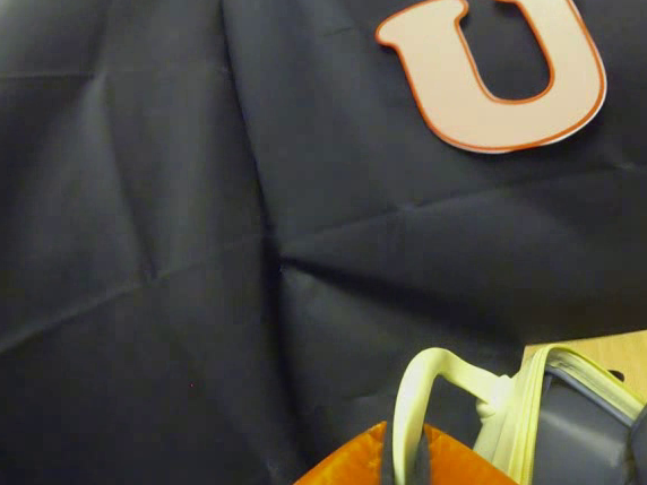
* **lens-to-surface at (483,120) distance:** 0.484 meters
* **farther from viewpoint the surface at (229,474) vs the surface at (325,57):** The surface at (325,57)
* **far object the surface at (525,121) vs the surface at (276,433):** The surface at (276,433)
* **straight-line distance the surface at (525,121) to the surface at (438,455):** 0.518 meters
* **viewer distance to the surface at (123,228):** 0.507 meters
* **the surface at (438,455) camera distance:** 0.098 meters
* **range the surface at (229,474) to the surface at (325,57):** 0.844 meters
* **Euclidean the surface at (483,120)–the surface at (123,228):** 0.580 meters
